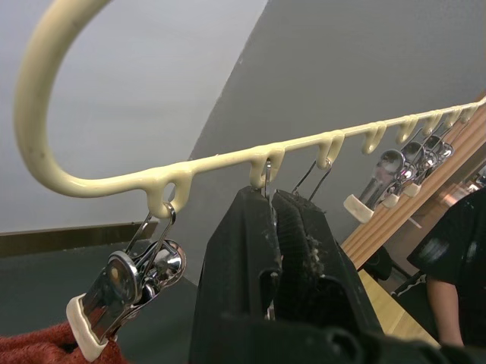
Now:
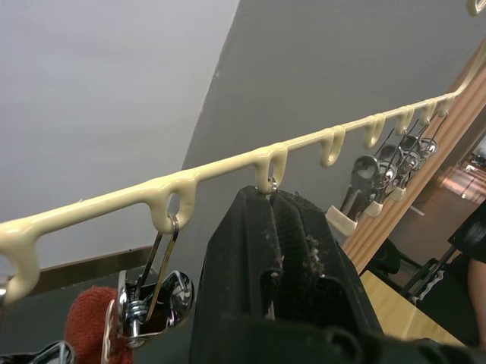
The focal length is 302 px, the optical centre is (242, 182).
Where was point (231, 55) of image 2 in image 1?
[257, 45]
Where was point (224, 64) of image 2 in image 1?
[248, 52]
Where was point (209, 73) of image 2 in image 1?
[233, 60]
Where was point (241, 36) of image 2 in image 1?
[270, 27]
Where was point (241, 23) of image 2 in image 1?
[271, 14]
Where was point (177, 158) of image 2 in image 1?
[190, 139]
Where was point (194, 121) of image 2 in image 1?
[211, 105]
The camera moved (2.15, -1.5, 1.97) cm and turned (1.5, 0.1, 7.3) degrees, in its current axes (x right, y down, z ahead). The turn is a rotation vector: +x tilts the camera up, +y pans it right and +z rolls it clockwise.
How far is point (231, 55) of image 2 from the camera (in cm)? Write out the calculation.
In image 1: (257, 45)
Lens distortion: small
Corrected for the turn = (257, 45) rotated by (-1.5, -0.1, -7.3) degrees = (239, 54)
Disparity in x = 239 − 231 = 8 px, too small to triangulate
Depth ≈ 80.3 cm
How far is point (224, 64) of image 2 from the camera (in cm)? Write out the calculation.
In image 1: (248, 52)
Lens distortion: small
Corrected for the turn = (248, 52) rotated by (-1.5, -0.1, -7.3) degrees = (232, 62)
Disparity in x = 232 − 224 = 8 px, too small to triangulate
Depth ≈ 83.0 cm
